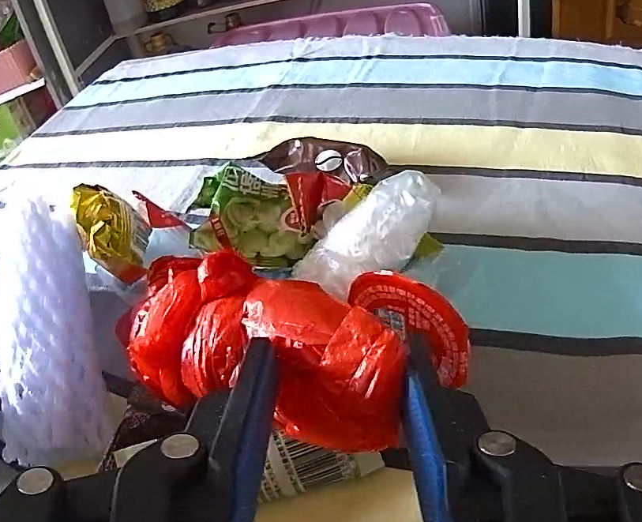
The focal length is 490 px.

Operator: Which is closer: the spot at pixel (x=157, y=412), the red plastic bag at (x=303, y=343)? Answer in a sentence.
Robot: Between the red plastic bag at (x=303, y=343) and the spot at pixel (x=157, y=412), the nearer to the camera turns out to be the red plastic bag at (x=303, y=343).
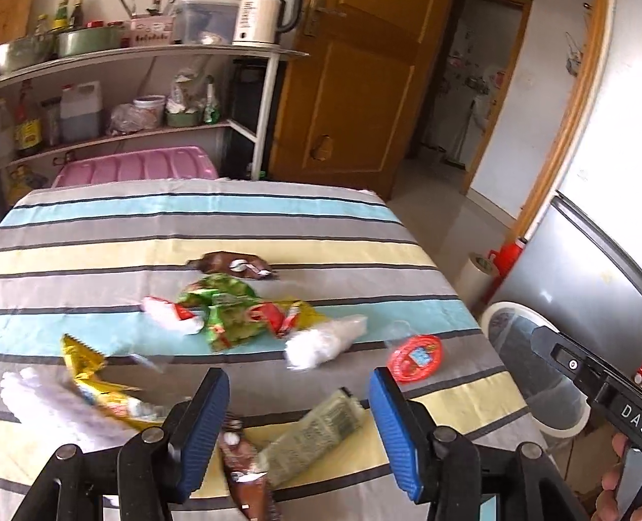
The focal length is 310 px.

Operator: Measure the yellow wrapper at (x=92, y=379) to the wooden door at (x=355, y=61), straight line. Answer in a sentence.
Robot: The segment joining the yellow wrapper at (x=92, y=379) and the wooden door at (x=355, y=61) has a length of 1348mm.
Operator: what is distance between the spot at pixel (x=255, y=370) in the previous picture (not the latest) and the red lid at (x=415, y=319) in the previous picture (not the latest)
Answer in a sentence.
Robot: The distance from the spot at pixel (x=255, y=370) in the previous picture (not the latest) to the red lid at (x=415, y=319) in the previous picture (not the latest) is 50mm.
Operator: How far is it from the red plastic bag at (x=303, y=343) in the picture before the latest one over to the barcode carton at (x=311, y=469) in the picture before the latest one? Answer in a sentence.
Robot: Measured point to point, the red plastic bag at (x=303, y=343) in the picture before the latest one and the barcode carton at (x=311, y=469) in the picture before the latest one are 51mm apart.
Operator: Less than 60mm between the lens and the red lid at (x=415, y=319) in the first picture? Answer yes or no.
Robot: No.
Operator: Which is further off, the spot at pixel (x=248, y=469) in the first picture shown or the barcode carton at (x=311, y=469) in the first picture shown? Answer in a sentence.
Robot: Of the spot at pixel (x=248, y=469) in the first picture shown and the barcode carton at (x=311, y=469) in the first picture shown, the camera is farther from the barcode carton at (x=311, y=469) in the first picture shown.
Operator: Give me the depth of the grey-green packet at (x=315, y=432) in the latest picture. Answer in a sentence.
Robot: The grey-green packet at (x=315, y=432) in the latest picture appears at a camera distance of 167mm.
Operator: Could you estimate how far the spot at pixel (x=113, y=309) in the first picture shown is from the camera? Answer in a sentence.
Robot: Seen from the camera, the spot at pixel (x=113, y=309) in the first picture shown lies at a depth of 217mm.
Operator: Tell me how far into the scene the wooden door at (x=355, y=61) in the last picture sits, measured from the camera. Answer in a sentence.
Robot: The wooden door at (x=355, y=61) in the last picture appears at a camera distance of 1098mm.
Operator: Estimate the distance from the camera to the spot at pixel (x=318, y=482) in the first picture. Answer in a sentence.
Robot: From the lens, the spot at pixel (x=318, y=482) in the first picture is about 142mm away.
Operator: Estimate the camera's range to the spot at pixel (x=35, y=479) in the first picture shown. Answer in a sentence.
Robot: From the lens, the spot at pixel (x=35, y=479) in the first picture shown is about 67mm away.
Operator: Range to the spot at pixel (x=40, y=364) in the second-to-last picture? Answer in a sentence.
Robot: The spot at pixel (x=40, y=364) in the second-to-last picture lies at roughly 152mm from the camera.
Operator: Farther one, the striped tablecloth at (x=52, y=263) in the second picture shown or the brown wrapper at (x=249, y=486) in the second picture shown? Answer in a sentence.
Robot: Looking at the striped tablecloth at (x=52, y=263) in the second picture shown and the brown wrapper at (x=249, y=486) in the second picture shown, the one further back is the striped tablecloth.
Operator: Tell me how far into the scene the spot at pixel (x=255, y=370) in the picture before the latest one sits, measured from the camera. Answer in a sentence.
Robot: The camera is separated from the spot at pixel (x=255, y=370) in the picture before the latest one by 103mm.
